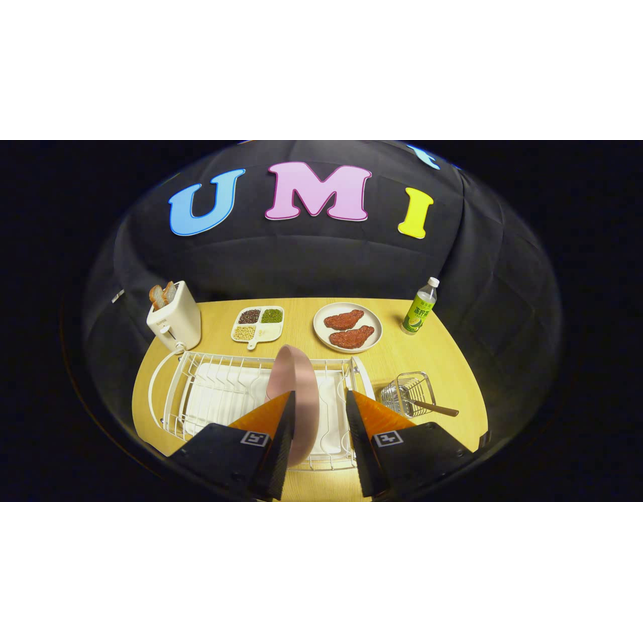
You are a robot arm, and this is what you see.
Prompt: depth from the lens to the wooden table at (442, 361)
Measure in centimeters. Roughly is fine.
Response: 40

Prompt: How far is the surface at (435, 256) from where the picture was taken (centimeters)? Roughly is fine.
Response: 60

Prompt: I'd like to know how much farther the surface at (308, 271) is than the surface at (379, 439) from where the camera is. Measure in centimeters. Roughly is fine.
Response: 51

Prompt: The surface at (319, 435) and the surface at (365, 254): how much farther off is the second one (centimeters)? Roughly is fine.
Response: 30

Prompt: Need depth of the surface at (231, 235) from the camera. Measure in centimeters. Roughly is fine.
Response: 39

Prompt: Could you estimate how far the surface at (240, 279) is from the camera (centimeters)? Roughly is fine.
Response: 52

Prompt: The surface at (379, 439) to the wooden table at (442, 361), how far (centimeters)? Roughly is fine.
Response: 47

